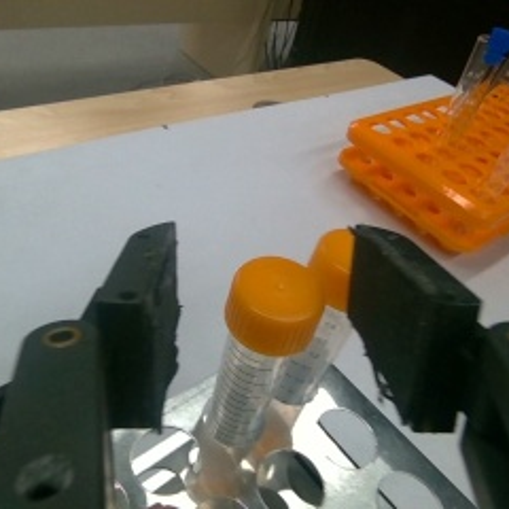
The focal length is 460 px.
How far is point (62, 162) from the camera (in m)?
0.334
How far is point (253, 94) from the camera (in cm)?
51.3
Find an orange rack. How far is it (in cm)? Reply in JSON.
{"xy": [423, 174], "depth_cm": 31.3}
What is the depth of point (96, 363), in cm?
6.6
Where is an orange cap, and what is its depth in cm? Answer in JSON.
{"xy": [276, 300], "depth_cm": 9.6}
